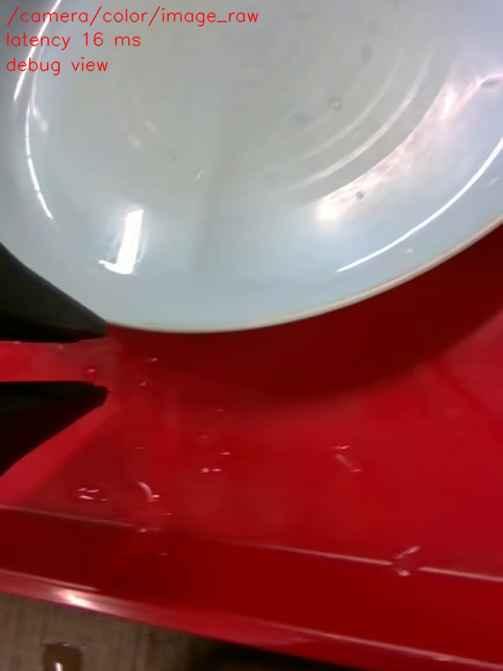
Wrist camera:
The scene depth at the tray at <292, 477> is 10.3 centimeters.
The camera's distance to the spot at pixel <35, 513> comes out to 11.9 centimeters.
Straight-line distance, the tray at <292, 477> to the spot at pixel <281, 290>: 4.5 centimeters.
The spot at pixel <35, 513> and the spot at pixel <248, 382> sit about 6.8 centimeters from each other.
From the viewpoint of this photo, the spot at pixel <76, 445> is 12.1 centimeters away.
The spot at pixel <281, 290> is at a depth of 11.3 centimeters.
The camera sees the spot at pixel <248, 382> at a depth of 11.2 centimeters.
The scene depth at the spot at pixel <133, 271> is 12.5 centimeters.
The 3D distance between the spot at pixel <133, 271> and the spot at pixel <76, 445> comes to 5.0 centimeters.
